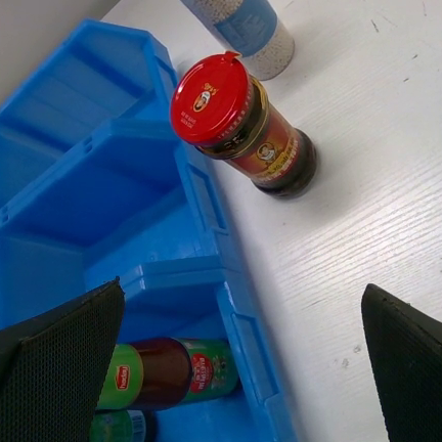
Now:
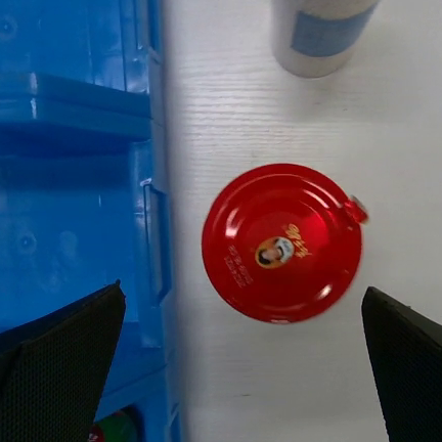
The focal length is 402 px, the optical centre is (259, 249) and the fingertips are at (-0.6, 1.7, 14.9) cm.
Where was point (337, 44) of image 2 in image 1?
[257, 33]
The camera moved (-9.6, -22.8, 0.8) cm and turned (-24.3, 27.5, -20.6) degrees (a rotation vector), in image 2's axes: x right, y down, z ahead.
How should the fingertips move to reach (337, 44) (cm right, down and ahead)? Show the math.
Match in image 1: (257, 33)
Lens distortion: small
With the camera's turn undone = (257, 33) rotated by (24.3, -27.5, 20.6) degrees = (170, -336)
Shift in y = -336 - 44 = -380 px
Pixels from centre = -336 - 249 = -585 px
Depth = (focal length * move down - pixels from centre * move ahead) / shift = (402 * (-22.8) - (-585) * 0.8) / (-380) = (-9165.6 - (-468)) / (-380) = -8697.6 / (-380) = 22.9 cm
Right of the camera = (x - centre x) * depth / focal length = (337 - 259) * 22.9 / 402 = 4.4 cm
Down from the camera = (y - centre y) * depth / focal length = (44 - 249) * 22.9 / 402 = -11.7 cm
Offset = (right, down, depth) - fingertips = (4.4, -11.7, 22.9) - (-0.6, 1.7, 14.9) = (5.0, -13.4, 8.0) cm
Between the fingers? no
